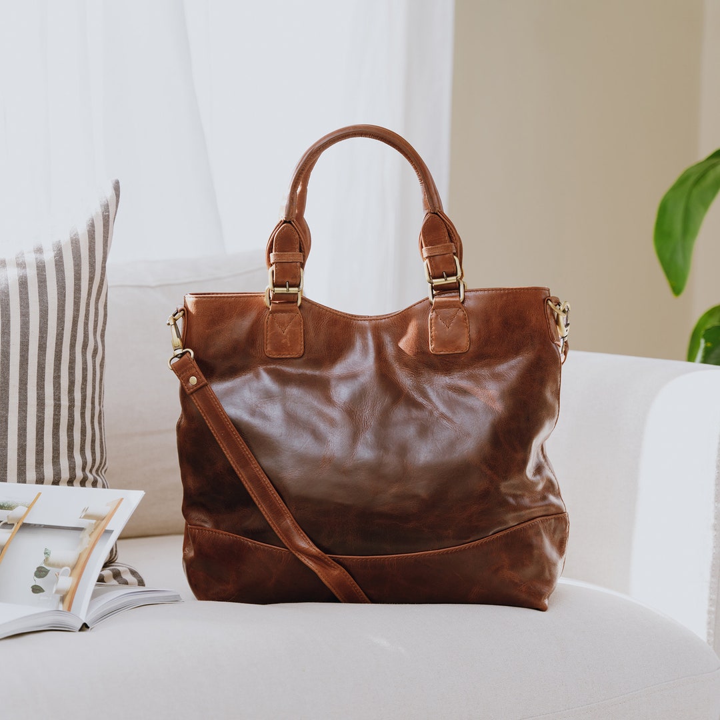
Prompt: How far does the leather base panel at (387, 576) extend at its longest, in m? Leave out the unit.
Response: 0.374

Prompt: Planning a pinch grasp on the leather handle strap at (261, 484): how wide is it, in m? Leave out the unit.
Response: 0.023

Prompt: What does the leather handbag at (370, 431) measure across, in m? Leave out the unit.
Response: 0.403

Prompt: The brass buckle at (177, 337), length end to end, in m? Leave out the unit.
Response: 0.061

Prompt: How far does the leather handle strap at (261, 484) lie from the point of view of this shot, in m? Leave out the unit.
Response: 1.132

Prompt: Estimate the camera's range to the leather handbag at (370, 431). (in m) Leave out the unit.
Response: 1.143

